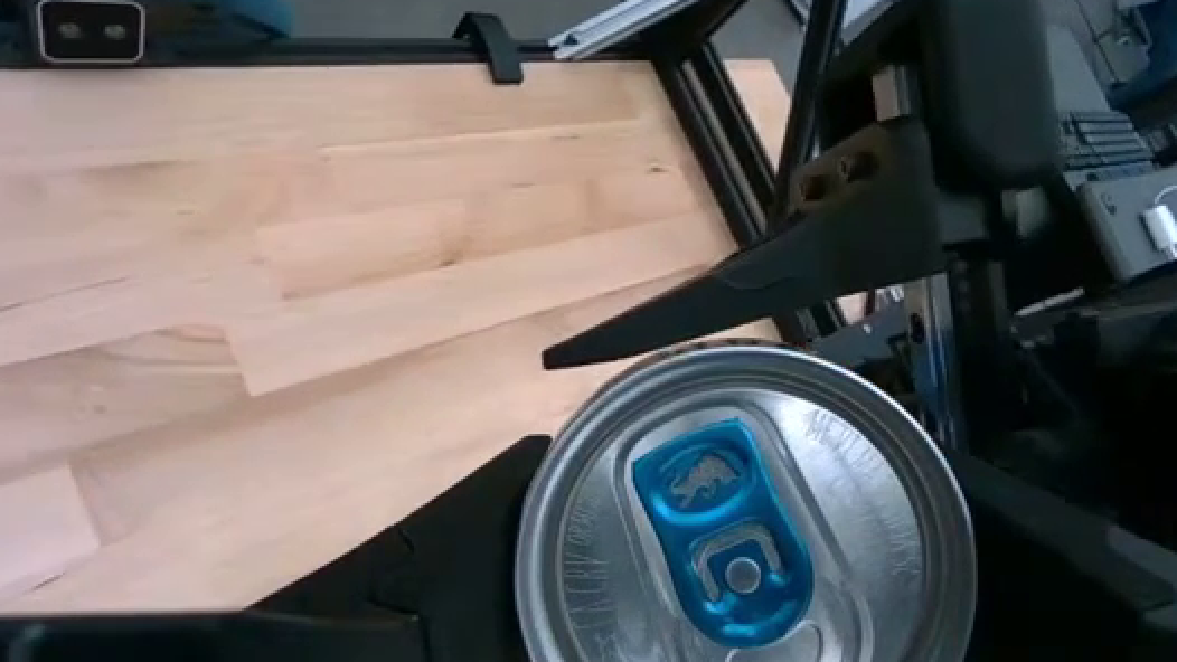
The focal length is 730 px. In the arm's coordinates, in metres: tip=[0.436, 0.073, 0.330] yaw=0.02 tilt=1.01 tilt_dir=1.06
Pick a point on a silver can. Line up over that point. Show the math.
Silver can: at (748, 542)
Going straight down, the gripper lands at: (243, 618)
Error right in the picture ≈ -0.017 m, ignoring height (the point only appears right of the landing spot because of the viewpoint)
Error up in the picture ≈ -0.018 m, ignoring height (the point only appears above the landing spot because of the viewpoint)
Picture right, in the arm's axes = (cos(yaw), sin(yaw)) = (cos(0.02), sin(0.02)) = (1.000, 0.020)
Picture up, in the arm's axes = (-sin(yaw), cos(yaw)) = (-0.020, 1.000)
Move = error right * picture right + error up * picture up = -0.017 * (1.000, 0.020) + (-0.018) * (-0.020, 1.000) = (-0.017, -0.018) m
New position = tip + move = (0.436, 0.073) + (-0.017, -0.018) = (0.419, 0.055) m
Distance to move = sqrt((-0.017)^2 + (-0.018)^2) = 0.025 m
Lined up to begin with (within 0.02 m)? 0.025 >= 0.02, so no
